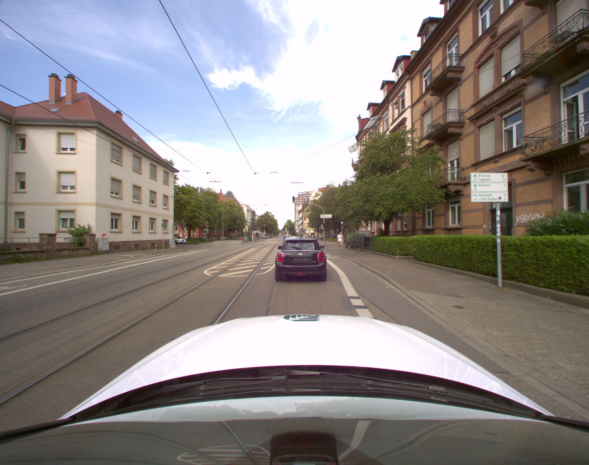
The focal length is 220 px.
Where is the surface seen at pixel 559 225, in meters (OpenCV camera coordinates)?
(8.70, -0.19, 7.36)

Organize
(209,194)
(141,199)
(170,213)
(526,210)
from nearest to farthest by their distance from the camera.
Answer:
(526,210)
(141,199)
(170,213)
(209,194)

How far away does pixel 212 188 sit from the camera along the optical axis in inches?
2775

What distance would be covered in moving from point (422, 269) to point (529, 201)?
22.0 ft

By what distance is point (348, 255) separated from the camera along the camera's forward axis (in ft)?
50.2

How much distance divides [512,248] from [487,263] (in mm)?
866

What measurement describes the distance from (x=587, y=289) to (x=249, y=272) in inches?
357

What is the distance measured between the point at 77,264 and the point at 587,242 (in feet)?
64.8

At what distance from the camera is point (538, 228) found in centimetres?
843

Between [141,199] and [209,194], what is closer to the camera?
[141,199]

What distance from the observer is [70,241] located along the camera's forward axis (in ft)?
53.6

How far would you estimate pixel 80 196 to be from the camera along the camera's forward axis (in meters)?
17.2

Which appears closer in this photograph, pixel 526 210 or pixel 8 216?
pixel 526 210

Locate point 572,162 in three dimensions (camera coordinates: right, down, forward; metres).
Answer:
(10.82, -2.68, 8.71)

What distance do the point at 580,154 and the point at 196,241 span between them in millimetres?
53230

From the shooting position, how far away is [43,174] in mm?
17022

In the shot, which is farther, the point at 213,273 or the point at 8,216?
the point at 8,216

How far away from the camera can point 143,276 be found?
8.69m

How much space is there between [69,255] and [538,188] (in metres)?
27.1

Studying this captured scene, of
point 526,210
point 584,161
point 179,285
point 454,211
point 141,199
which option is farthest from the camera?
point 141,199

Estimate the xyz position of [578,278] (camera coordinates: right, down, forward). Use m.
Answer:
(5.39, 0.89, 4.24)

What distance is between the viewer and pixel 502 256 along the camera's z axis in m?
5.79

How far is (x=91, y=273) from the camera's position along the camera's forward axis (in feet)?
31.0
